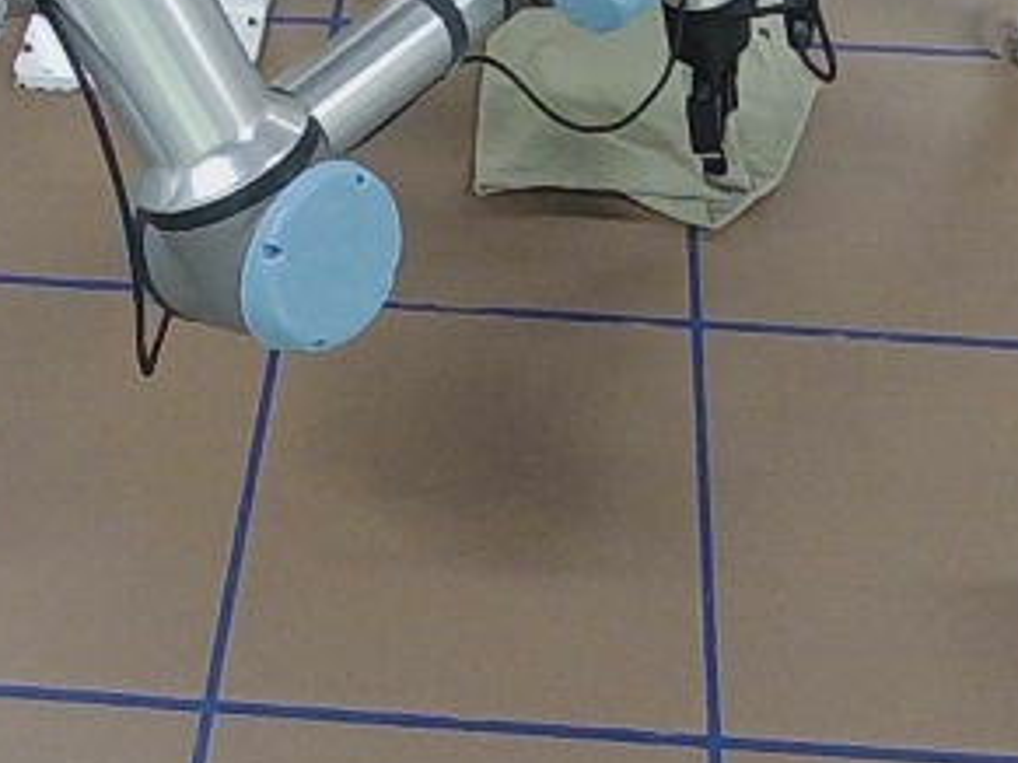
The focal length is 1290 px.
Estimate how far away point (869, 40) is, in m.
1.47
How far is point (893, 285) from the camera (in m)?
1.27
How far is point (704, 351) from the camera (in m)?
1.23
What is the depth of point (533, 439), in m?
1.17
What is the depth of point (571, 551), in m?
1.10
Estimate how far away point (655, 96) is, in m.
1.07
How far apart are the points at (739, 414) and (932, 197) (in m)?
0.35
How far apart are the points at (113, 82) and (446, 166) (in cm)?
67.3
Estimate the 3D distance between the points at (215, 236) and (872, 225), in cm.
80.2
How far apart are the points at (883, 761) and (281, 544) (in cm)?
51.4
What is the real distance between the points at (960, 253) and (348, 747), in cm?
77.0
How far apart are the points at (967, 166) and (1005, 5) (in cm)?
27.6
